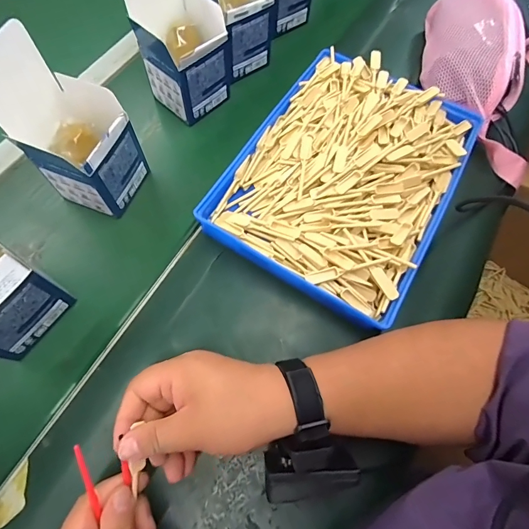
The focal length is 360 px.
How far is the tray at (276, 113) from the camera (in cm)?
43.7
